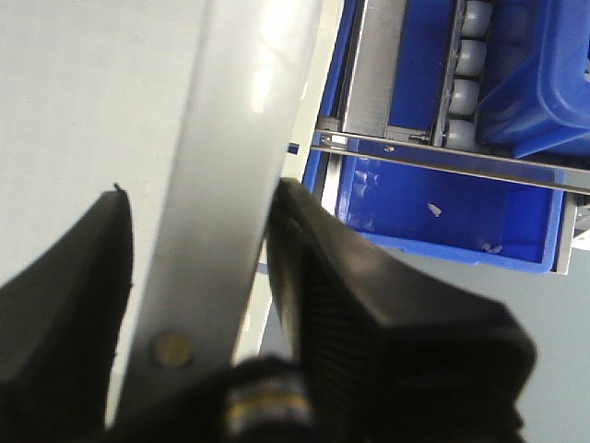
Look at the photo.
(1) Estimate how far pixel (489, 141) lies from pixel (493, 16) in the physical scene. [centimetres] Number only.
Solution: 10.7
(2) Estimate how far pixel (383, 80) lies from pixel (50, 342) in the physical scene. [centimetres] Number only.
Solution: 34.8
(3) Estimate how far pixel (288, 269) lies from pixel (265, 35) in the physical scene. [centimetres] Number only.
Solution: 5.1
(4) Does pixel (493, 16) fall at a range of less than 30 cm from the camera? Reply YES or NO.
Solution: NO
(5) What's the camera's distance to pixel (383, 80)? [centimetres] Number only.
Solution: 37.1
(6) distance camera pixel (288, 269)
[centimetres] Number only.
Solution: 10.6
